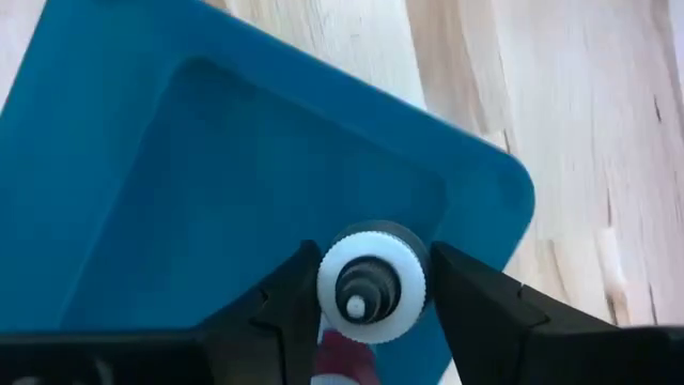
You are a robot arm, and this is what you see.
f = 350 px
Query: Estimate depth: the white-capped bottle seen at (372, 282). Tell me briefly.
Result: Roughly 8.3 centimeters.
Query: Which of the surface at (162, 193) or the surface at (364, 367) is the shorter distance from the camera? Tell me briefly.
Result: Going with the surface at (364, 367).
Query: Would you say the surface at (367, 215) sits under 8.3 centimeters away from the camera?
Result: No.
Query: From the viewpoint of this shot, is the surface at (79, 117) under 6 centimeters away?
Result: No.
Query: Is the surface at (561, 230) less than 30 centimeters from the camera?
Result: Yes.
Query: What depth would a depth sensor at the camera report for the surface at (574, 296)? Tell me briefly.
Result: Roughly 19.0 centimeters from the viewpoint.
